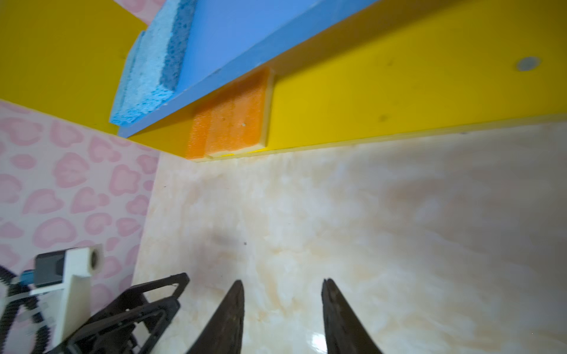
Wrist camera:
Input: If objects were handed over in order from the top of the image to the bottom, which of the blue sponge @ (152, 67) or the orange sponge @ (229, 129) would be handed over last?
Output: the orange sponge
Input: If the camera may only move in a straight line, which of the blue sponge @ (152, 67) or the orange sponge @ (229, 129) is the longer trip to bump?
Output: the orange sponge
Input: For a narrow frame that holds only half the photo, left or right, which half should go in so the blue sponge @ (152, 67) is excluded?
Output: right
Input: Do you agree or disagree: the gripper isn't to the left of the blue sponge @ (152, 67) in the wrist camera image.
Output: agree
